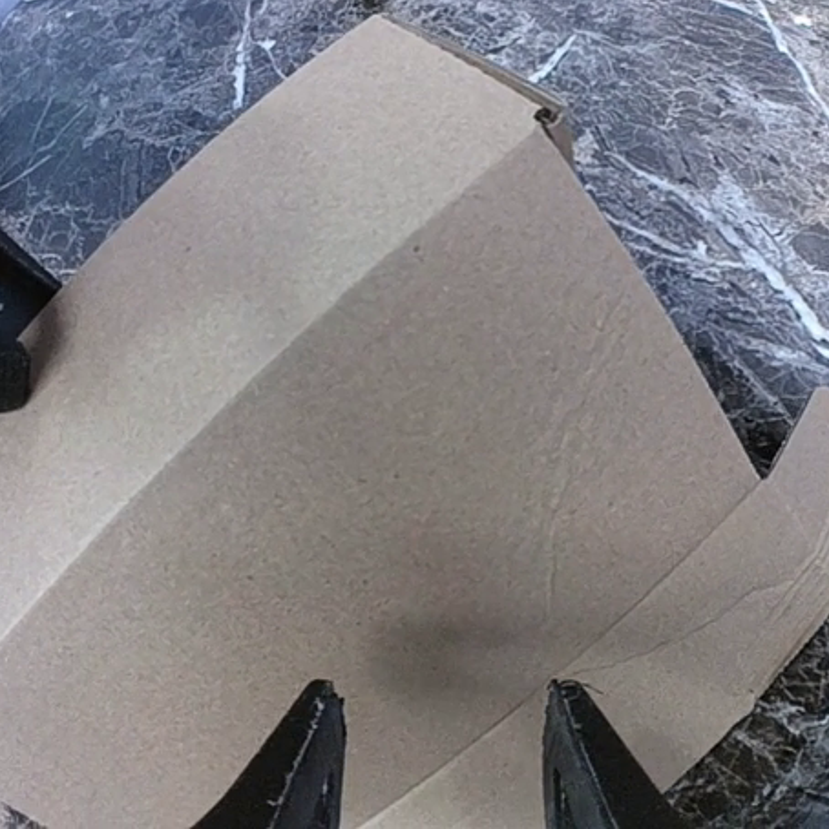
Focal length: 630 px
How much should the claw move across and up or down to aim at the cardboard at [369, 426]?
A. left by 0.012 meters / down by 0.042 meters B. left by 0.012 meters / up by 0.042 meters
B
tcp to the cardboard at [369, 426] along the approach axis, how far
0.021 meters
